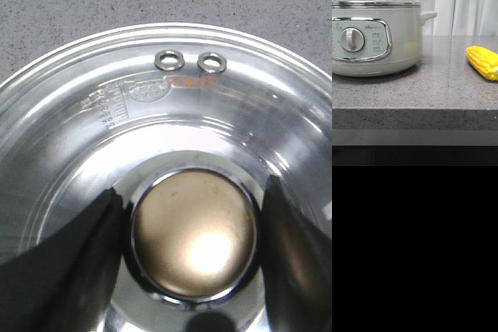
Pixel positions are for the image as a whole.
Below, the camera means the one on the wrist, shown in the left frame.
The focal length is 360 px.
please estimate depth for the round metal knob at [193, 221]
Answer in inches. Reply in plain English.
Close to 4.2 in.
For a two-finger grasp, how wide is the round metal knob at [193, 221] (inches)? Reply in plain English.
It's about 1.4 in across.
